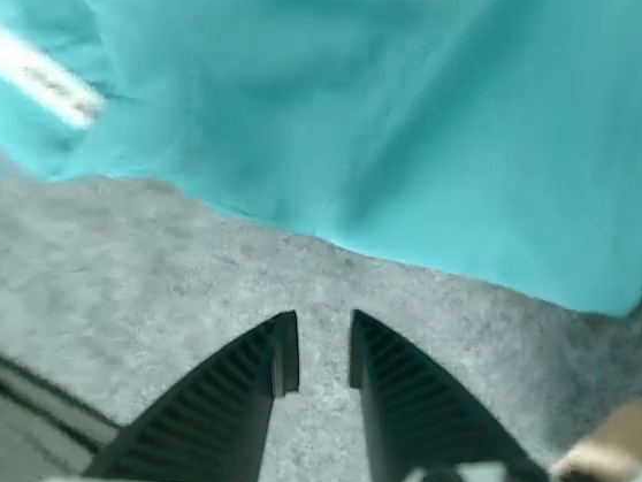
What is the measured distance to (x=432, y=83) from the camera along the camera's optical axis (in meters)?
0.151

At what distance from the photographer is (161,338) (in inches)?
7.47

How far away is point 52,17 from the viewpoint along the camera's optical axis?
0.433ft

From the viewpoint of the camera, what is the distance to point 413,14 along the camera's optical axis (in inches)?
5.72

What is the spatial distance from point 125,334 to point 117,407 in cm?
3.3

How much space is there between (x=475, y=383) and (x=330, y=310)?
0.057 m

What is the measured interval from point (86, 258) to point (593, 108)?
0.554ft

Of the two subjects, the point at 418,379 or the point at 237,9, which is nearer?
the point at 418,379

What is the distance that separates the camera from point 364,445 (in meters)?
0.193

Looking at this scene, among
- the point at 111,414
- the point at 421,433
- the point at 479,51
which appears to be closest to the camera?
the point at 421,433

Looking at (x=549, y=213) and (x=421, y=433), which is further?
(x=549, y=213)

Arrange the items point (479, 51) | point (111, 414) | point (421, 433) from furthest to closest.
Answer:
point (111, 414) > point (479, 51) > point (421, 433)

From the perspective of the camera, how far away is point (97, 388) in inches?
7.89

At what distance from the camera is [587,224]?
0.520 ft

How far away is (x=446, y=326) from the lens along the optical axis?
0.574ft

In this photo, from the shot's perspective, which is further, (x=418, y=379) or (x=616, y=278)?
(x=616, y=278)

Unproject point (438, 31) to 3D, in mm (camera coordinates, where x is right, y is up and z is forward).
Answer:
(33, 59, 146)

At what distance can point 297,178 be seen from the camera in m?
0.164

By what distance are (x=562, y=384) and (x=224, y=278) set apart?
0.120 m

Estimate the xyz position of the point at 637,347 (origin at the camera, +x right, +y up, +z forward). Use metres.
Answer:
(0.103, -0.035, 0.168)

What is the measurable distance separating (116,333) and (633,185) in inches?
7.02

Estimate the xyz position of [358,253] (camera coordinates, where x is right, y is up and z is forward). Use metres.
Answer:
(0.012, -0.004, 0.170)

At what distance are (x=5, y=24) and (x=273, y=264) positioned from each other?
9.8 centimetres
